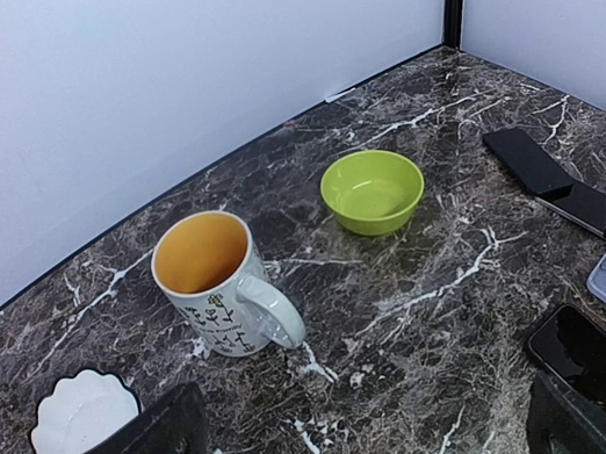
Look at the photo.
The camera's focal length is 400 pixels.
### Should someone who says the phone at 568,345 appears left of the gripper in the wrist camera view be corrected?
yes

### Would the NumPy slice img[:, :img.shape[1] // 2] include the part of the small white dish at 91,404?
yes

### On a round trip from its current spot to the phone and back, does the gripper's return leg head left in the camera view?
yes

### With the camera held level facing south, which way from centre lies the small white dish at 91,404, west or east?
east

